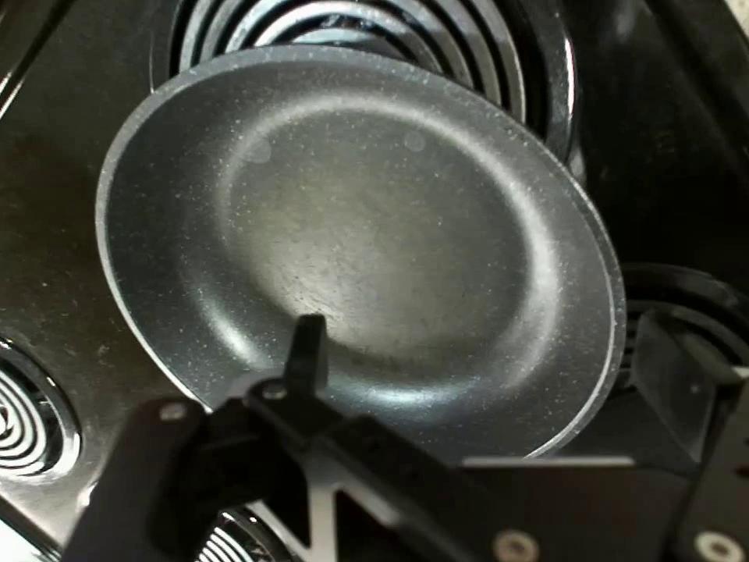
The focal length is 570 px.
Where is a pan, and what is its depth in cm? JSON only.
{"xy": [324, 186], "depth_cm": 32.0}
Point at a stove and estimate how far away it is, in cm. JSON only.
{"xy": [629, 76], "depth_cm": 26.9}
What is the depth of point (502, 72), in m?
0.27
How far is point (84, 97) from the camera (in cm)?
34.7
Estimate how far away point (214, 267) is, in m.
0.35
